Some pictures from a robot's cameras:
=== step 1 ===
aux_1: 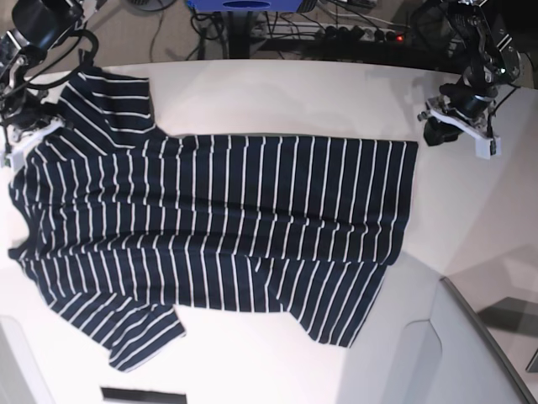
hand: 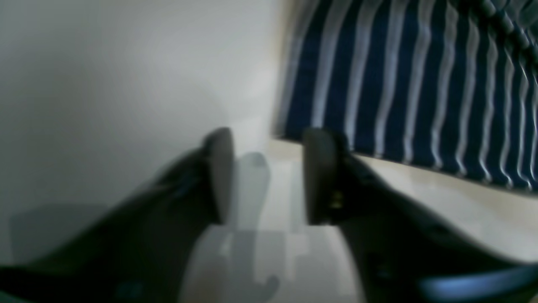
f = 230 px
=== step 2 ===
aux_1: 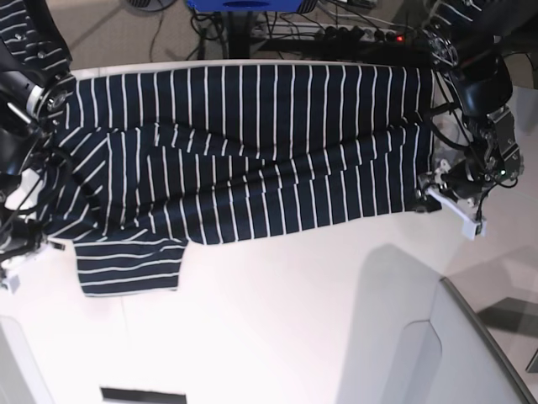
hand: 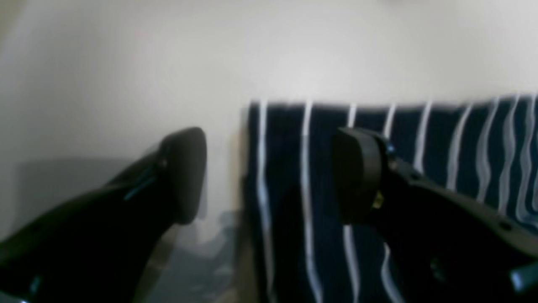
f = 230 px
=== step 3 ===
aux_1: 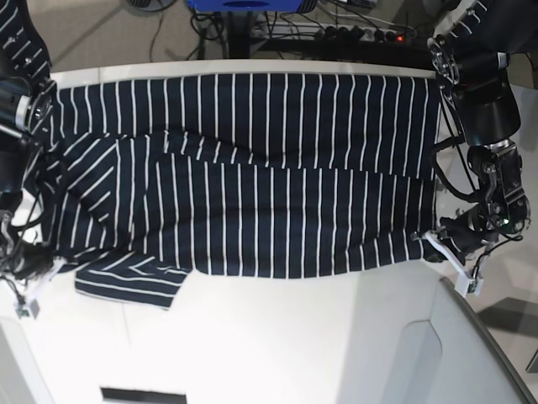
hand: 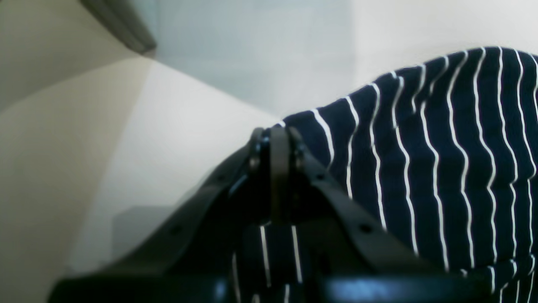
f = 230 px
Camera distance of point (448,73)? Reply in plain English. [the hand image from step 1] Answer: It's 19.6 cm away.
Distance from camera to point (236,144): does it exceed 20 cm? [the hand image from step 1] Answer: Nope
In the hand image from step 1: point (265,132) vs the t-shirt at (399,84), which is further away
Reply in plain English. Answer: The t-shirt at (399,84) is deeper.
